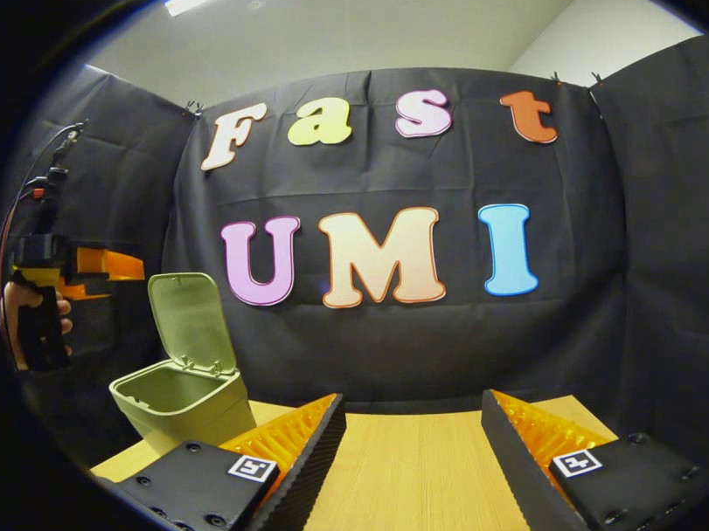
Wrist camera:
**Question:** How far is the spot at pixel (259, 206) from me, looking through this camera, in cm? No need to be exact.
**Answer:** I'd say 94 cm.

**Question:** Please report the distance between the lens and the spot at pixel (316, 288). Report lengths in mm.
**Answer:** Estimated at 880 mm.

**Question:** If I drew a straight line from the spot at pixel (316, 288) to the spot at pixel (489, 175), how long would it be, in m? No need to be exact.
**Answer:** It's about 0.69 m.

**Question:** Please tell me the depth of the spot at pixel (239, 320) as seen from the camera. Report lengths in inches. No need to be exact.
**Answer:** It's roughly 36 in from the lens.

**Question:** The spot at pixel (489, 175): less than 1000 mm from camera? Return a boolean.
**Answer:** True

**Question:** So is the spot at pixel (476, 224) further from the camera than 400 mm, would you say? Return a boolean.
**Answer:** True

